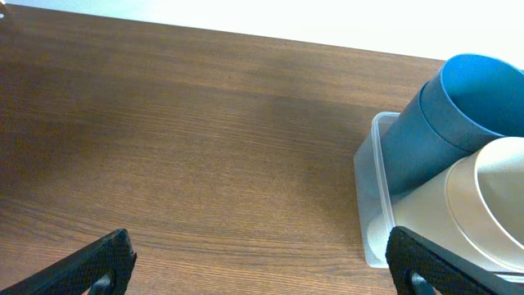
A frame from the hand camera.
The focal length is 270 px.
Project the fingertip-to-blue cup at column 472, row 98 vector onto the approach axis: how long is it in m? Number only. 0.188
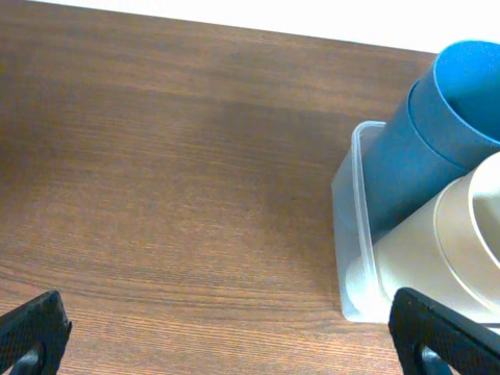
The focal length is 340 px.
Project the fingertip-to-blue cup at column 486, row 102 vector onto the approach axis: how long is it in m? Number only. 0.196
